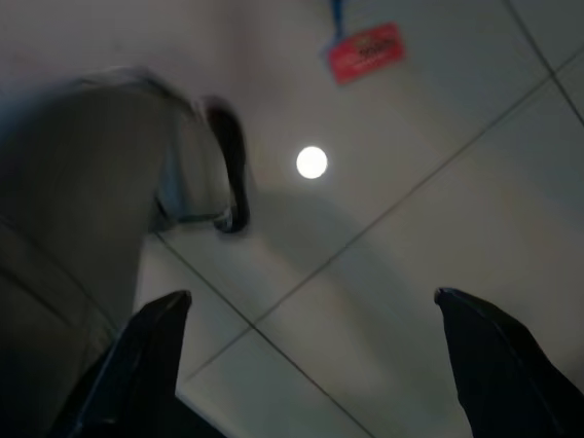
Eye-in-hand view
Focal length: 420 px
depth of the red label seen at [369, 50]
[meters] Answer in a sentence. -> The red label seen at [369, 50] appears at a camera distance of 0.574 m.
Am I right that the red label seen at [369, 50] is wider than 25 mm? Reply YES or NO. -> YES.
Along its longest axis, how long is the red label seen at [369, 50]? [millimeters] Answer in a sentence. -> The maximum extent of the red label seen at [369, 50] is roughly 99 mm.
